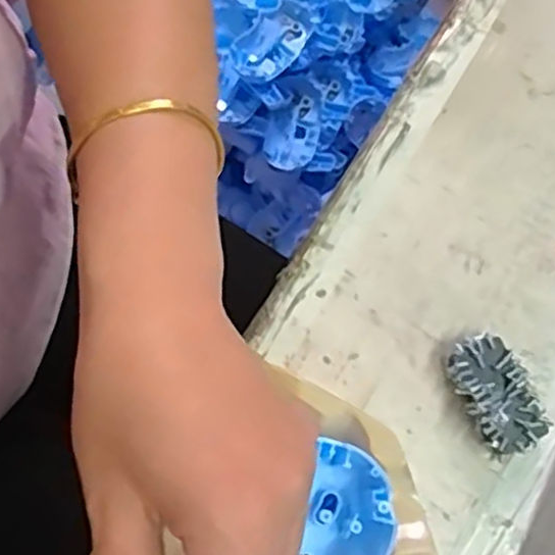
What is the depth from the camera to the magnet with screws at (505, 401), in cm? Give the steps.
Edge pixels: (464, 337), (532, 447)
Physical size across the view ~ 6.0 cm
Size in pixels = sqrt((532 - 464)**2 + (447 - 337)**2) = 129 px
Focal length ~ 720 px
Depth = focal length * physical size / size in pixels = 720 * 6.0 / 129 = 33.5 cm
